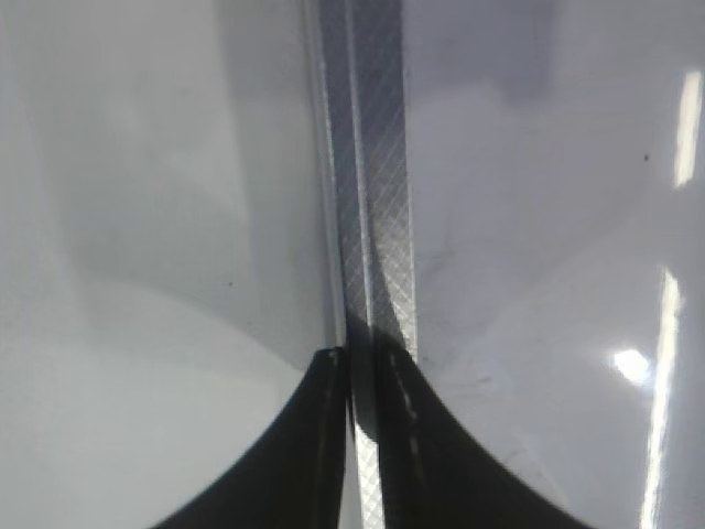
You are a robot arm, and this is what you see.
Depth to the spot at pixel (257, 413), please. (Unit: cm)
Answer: 12.4 centimetres.
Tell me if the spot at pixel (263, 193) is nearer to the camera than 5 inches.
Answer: yes
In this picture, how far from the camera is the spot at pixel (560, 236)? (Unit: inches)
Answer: It's 4.7 inches away.
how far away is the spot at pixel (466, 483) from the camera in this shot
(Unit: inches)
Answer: I'd estimate 2.8 inches.
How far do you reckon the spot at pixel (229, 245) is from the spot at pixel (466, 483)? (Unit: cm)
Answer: My estimate is 6.4 centimetres.
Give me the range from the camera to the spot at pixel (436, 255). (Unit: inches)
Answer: I'd estimate 4.5 inches.
